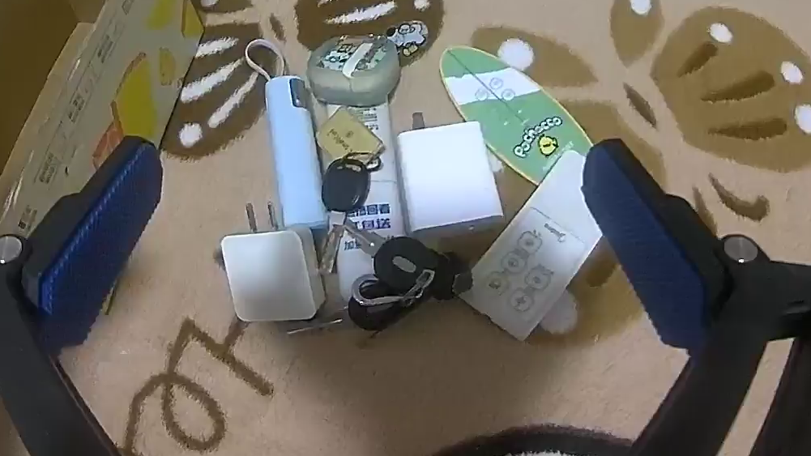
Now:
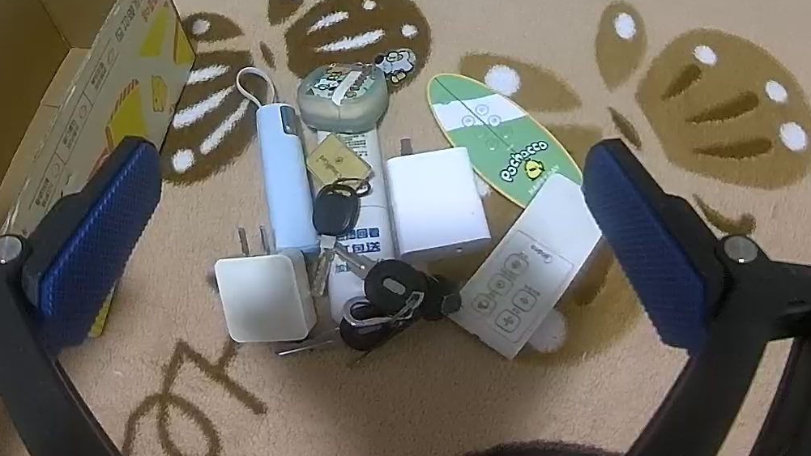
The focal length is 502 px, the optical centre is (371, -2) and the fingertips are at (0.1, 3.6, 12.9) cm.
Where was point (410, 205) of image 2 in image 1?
[421, 180]
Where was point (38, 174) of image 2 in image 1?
[42, 149]
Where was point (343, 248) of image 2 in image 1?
[352, 224]
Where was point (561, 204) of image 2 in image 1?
[576, 181]
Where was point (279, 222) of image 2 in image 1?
[287, 198]
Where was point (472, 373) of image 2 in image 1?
[484, 354]
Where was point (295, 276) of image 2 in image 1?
[304, 254]
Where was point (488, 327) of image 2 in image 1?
[500, 307]
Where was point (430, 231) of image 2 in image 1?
[441, 207]
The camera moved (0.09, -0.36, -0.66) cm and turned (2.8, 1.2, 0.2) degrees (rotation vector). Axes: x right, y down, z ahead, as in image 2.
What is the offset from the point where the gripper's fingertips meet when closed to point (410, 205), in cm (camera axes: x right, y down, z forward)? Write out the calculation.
Same point in image 1: (421, 180)
Lens distortion: small
With the camera's turn undone = (421, 180) rotated by (-2.8, -1.2, -0.2) degrees = (412, 208)
Shift in y = 208 - 205 = 3 px, too small to triangulate
Depth ≈ 26.4 cm
Right of the camera ≈ 2.2 cm
Down from the camera ≈ 11.6 cm
From the fingertips = (right, down, depth) - fingertips = (2.2, 11.6, 26.4) - (0.1, 3.6, 12.9) = (2.1, 8.0, 13.5) cm
Between the fingers? no
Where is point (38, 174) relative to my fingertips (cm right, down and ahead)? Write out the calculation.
Same point in image 1: (42, 149)
Lens distortion: too large to triangulate
Depth ≈ 19.6 cm
Right of the camera ≈ -16.4 cm
Down from the camera ≈ 8.7 cm
From the fingertips = (right, down, depth) - fingertips = (-16.4, 8.7, 19.6) - (0.1, 3.6, 12.9) = (-16.5, 5.1, 6.7) cm
Between the fingers? no
